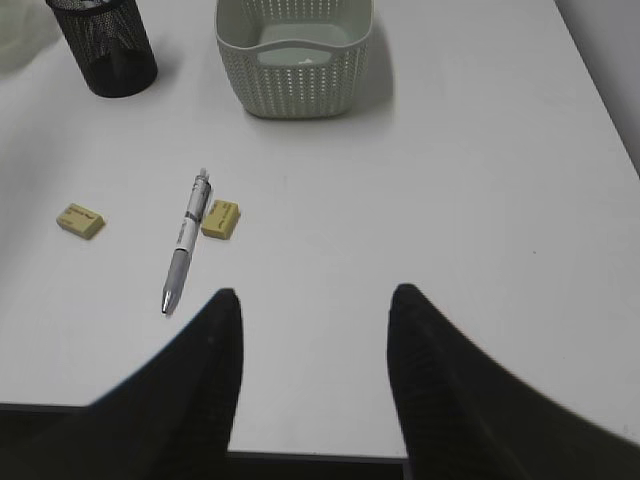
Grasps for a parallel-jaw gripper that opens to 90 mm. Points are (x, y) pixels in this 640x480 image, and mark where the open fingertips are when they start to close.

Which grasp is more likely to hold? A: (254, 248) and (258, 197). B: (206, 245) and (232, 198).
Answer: B

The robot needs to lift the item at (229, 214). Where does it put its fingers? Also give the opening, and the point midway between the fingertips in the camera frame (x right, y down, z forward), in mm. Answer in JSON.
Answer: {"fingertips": [[216, 248], [225, 197]], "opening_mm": 55, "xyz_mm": [-86, 0, 415]}

